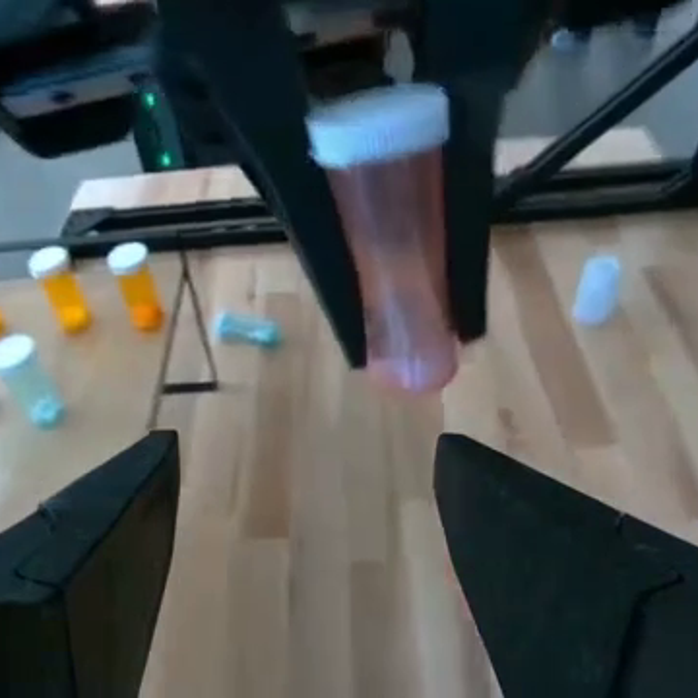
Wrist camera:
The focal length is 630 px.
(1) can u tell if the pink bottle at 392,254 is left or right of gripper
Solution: Right
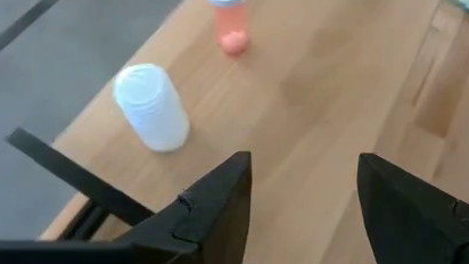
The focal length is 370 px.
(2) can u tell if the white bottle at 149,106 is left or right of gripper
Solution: Left
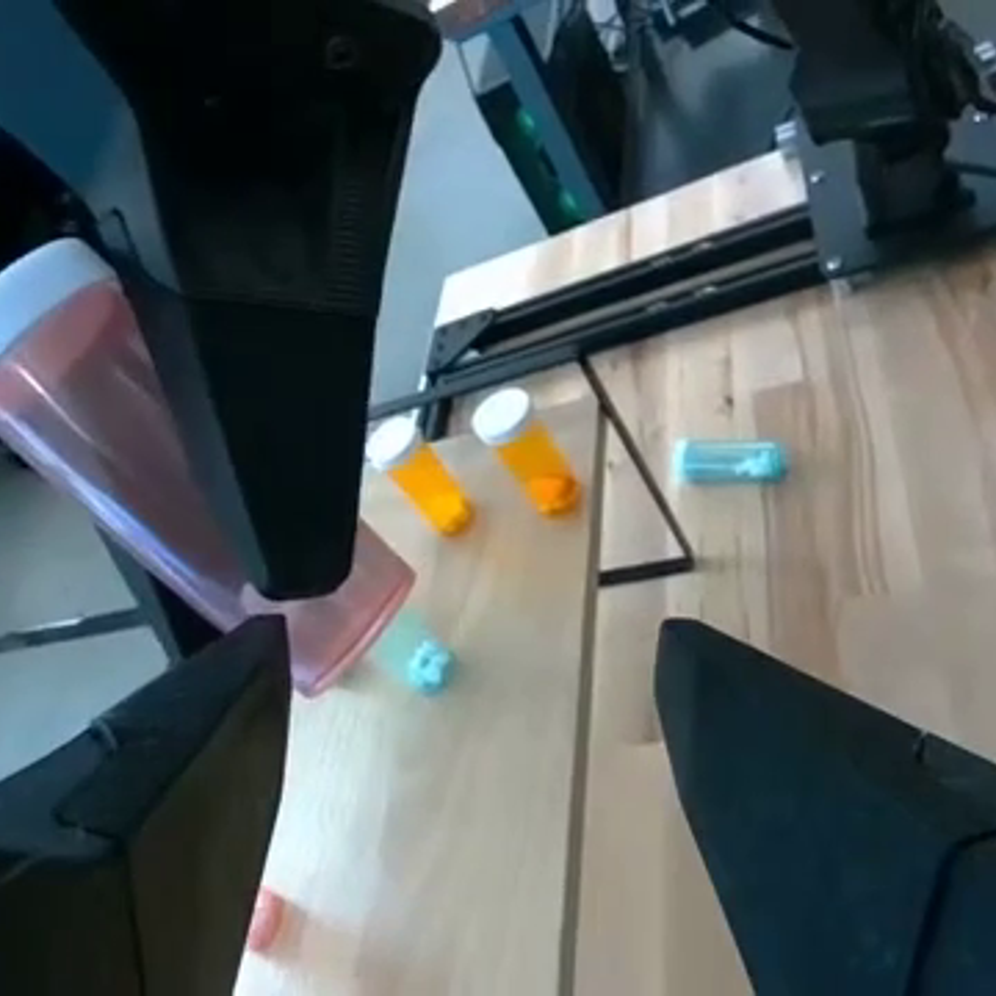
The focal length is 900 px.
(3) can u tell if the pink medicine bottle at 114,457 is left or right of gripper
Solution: Left
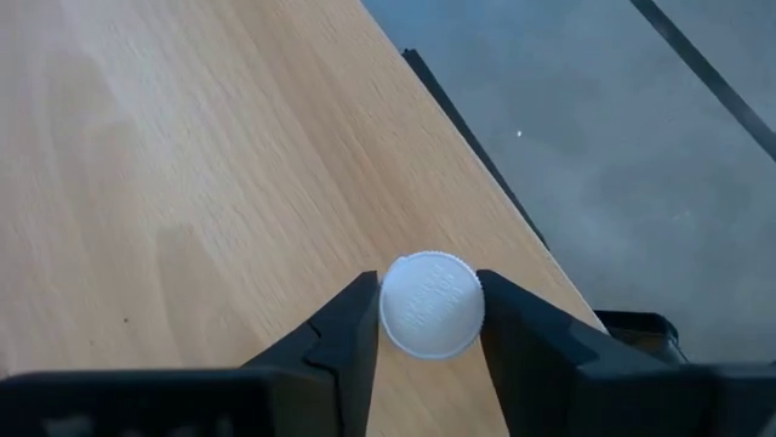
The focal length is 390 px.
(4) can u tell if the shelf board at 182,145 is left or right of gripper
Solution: Left
